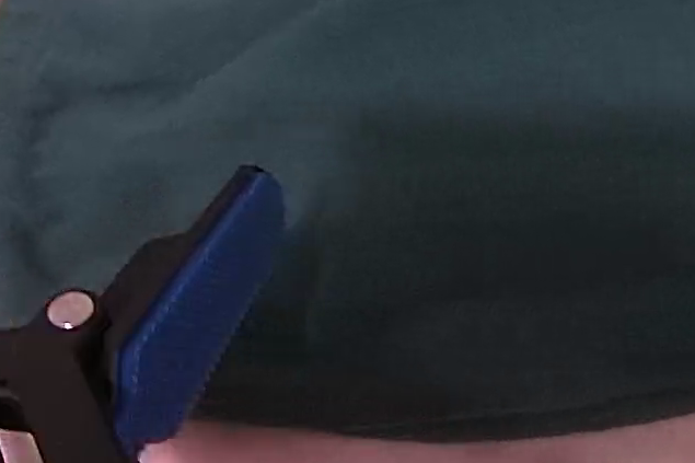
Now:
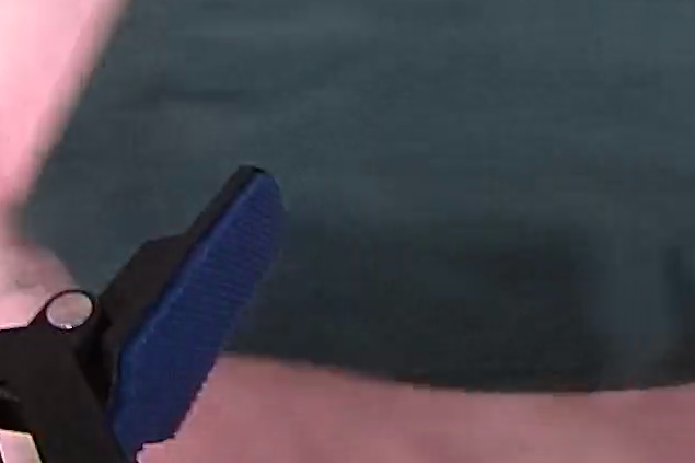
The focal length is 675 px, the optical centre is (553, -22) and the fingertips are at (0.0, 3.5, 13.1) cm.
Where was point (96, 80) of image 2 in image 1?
out of view
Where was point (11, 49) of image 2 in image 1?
out of view
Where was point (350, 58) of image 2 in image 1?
[285, 11]
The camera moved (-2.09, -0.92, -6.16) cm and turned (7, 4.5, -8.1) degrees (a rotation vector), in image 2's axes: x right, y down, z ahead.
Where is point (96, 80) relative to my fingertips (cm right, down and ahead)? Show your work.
In image 1: out of view, so can't triangulate
Depth: about 19.2 cm
Right of the camera: about -15.8 cm
Down from the camera: about 3.5 cm
Offset = (right, down, depth) - fingertips = (-15.8, 3.5, 19.2) - (0.0, 3.5, 13.1) = (-15.8, 0.0, 6.1) cm
Is that point where the fingertips would close? no
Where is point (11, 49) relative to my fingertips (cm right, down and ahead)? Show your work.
In image 1: out of view, so can't triangulate
Depth: about 18.9 cm
Right of the camera: about -20.1 cm
Down from the camera: about 2.7 cm
Offset = (right, down, depth) - fingertips = (-20.1, 2.7, 18.9) - (0.0, 3.5, 13.1) = (-20.1, -0.8, 5.8) cm
Is that point where the fingertips would close? no
